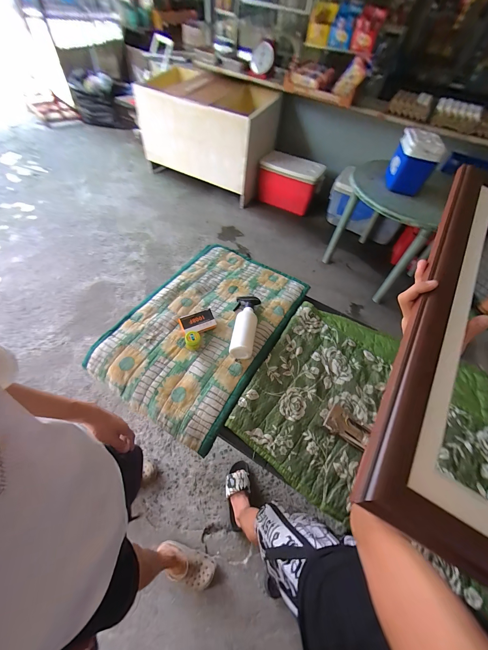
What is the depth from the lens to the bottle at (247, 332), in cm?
82.3
